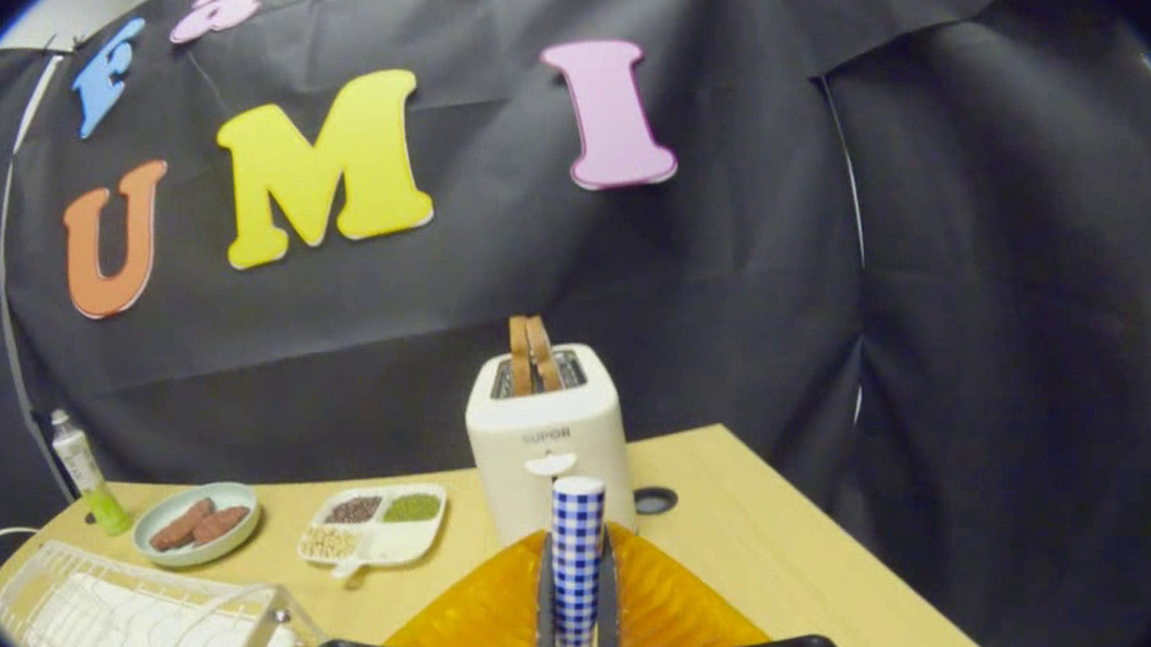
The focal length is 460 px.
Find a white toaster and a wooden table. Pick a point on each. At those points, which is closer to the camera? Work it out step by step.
White toaster: at (546, 440), depth ≈ 34.6 cm
Wooden table: at (824, 600), depth ≈ 29.2 cm
Depths: 29.2 < 34.6
Closer: wooden table
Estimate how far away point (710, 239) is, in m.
0.694
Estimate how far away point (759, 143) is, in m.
0.668
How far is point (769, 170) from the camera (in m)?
0.679
